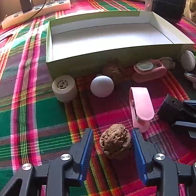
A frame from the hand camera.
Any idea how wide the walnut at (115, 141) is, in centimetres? 3
